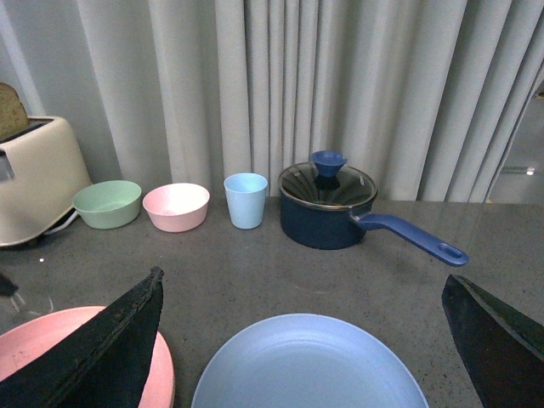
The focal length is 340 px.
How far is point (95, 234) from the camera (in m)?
0.583
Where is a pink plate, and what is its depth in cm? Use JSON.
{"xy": [29, 340], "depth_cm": 36.9}
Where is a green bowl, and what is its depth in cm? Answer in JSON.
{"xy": [97, 200], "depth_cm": 64.8}
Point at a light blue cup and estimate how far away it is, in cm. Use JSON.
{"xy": [242, 206], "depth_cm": 57.8}
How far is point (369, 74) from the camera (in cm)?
58.6
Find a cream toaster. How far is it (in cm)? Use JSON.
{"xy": [42, 165], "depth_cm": 56.1}
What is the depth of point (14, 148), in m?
0.510
